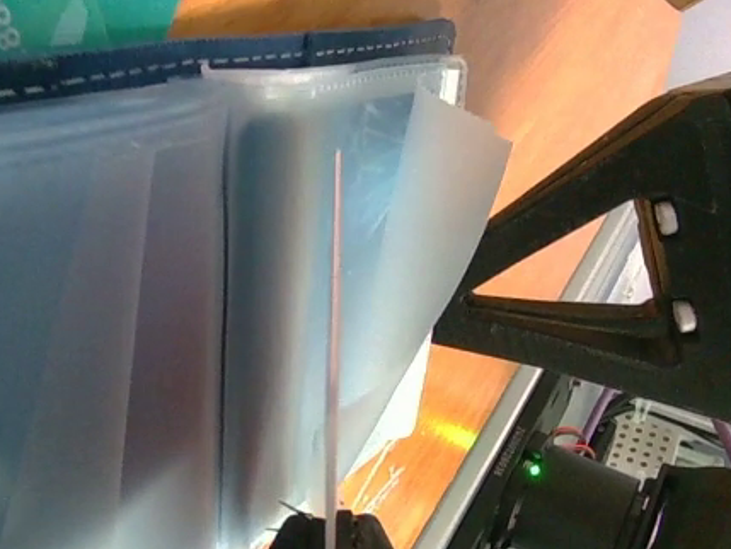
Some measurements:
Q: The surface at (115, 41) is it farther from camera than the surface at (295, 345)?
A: nope
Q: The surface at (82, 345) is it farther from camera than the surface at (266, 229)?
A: nope
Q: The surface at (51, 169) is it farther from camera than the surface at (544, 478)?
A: nope
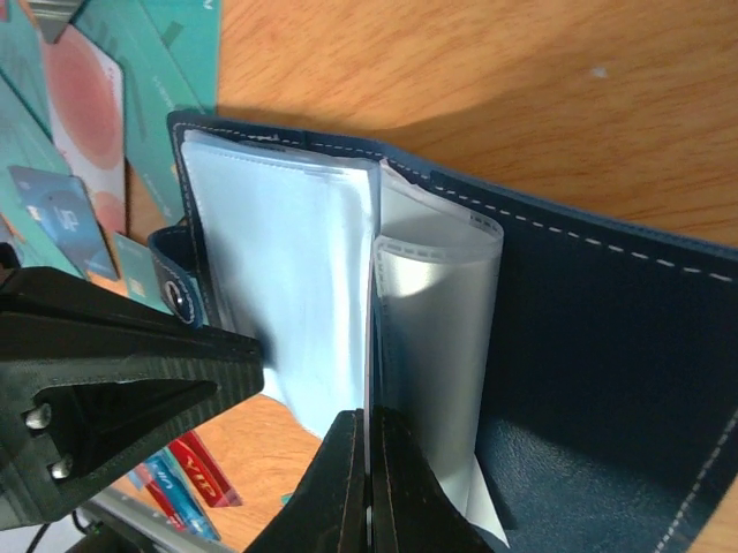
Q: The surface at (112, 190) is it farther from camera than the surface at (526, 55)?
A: yep
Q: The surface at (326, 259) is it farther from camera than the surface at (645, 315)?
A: yep
